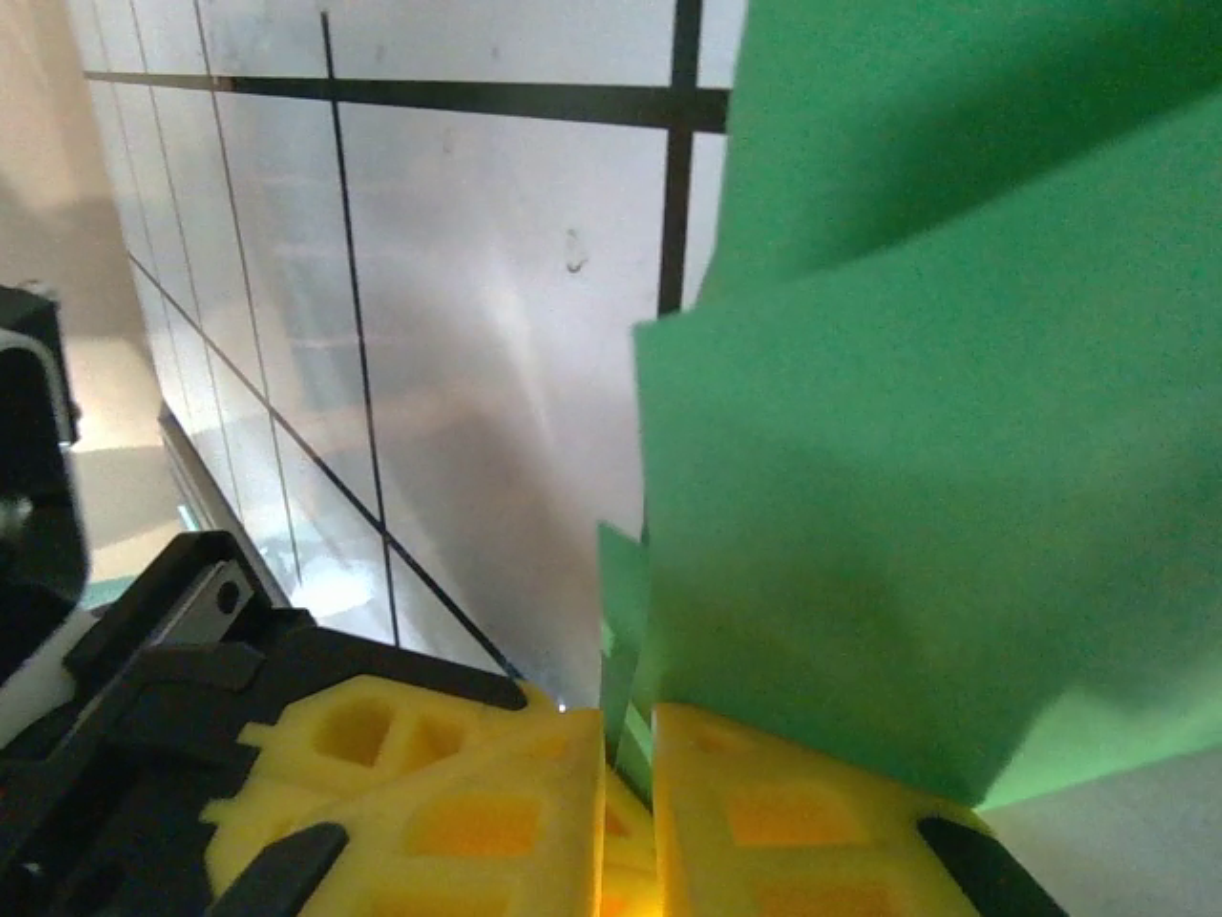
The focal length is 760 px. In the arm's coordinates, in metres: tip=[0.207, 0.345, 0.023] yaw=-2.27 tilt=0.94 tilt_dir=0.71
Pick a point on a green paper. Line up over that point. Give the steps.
Green paper: at (936, 457)
Spot straight below the gripper: (642, 736)
Error right in the image ≈ 0.033 m
Error up in the image ≈ 0.045 m
Image right, in the arm's axes = (cos(yaw), sin(yaw)) = (cos(-2.27), sin(-2.27)) = (-0.644, -0.765)
Image up, in the arm's axes = (-sin(yaw), cos(yaw)) = (0.765, -0.644)
Move = error right × image right + error up × image up = 0.033 × (-0.644, -0.765) + 0.045 × (0.765, -0.644) = (0.013, -0.054) m
Goal = tip + move = (0.207, 0.345) + (0.013, -0.054) = (0.220, 0.291) m
Length of the move = √(0.013² + (-0.054)²) = 0.056 m
Lined up already (within 0.02 m)? 0.056 ≥ 0.02, so no
